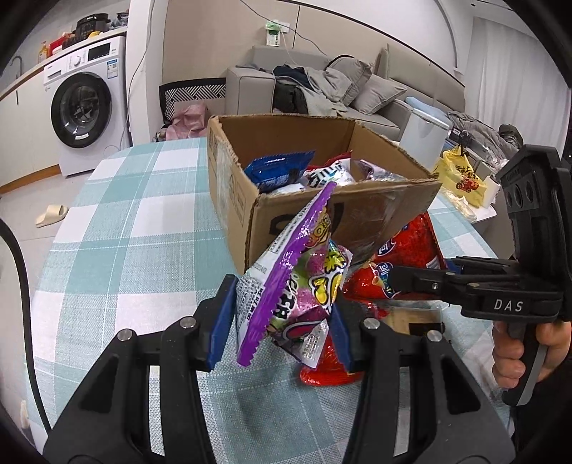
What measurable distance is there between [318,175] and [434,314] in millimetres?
217

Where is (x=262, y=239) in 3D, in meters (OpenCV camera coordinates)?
(-0.013, 0.011, 0.163)

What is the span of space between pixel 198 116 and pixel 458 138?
2.191 m

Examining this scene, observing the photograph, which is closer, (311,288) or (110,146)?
(311,288)

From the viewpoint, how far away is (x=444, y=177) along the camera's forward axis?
0.775 meters

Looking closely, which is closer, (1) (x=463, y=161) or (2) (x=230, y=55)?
(1) (x=463, y=161)

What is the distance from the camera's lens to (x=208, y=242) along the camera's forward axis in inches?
10.73

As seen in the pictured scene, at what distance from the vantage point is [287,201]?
0.475 feet

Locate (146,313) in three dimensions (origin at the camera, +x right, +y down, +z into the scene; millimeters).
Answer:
(-140, 94, 186)

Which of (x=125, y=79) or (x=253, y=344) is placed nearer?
(x=253, y=344)

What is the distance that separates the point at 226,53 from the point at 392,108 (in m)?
1.727

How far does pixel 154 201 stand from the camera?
31.6 centimetres

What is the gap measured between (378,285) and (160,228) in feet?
0.910

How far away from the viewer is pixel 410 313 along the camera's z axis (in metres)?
0.193

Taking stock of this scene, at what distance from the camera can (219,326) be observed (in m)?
0.079

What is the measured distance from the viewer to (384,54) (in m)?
1.864

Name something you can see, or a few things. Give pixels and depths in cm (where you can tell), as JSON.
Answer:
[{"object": "yellow bag", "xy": [461, 178], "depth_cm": 72.0}, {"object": "checked tablecloth", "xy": [142, 213], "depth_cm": 29.0}, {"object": "cardboard box", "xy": [232, 186]}, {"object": "purple candy bag", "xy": [296, 271]}, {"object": "washing machine", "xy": [82, 106]}, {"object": "red bag", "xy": [410, 250], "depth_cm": 17.3}]

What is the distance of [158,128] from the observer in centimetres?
164.0
